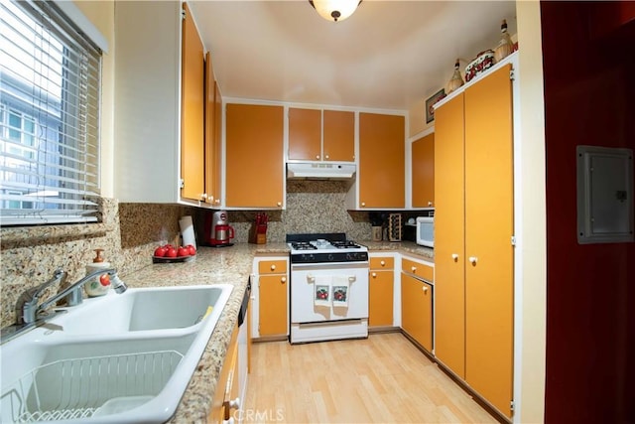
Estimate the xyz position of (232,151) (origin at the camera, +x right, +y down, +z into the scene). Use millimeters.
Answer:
(-848, -605, 2578)

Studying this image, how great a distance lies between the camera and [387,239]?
306 centimetres

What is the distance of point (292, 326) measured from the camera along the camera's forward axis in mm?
2357

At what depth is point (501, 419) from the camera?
57.9 inches

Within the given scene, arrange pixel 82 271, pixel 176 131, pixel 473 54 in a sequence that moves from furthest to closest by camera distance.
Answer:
pixel 473 54 → pixel 176 131 → pixel 82 271

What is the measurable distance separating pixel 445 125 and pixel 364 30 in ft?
2.77

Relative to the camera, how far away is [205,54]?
1.75 m

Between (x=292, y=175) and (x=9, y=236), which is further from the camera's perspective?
(x=292, y=175)

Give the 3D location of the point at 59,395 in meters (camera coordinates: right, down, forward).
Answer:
(-0.70, 0.50, 0.70)

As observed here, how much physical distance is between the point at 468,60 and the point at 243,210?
7.82 feet

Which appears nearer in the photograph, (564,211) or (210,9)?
(564,211)

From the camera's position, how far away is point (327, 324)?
2.40 metres

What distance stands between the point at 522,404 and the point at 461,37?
7.01 feet

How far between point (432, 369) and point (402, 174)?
1870 millimetres

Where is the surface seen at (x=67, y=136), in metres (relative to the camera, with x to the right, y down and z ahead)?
(-0.98, -0.30, 1.01)

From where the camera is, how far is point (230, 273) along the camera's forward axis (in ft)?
4.71

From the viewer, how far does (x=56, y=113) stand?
97 cm

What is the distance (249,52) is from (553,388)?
2.60 metres

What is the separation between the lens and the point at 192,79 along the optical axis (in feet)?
4.69

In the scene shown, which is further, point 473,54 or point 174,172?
point 473,54

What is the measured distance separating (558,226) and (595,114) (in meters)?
0.59

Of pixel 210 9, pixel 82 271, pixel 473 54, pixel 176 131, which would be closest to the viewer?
pixel 82 271

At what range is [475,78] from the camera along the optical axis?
61.1 inches
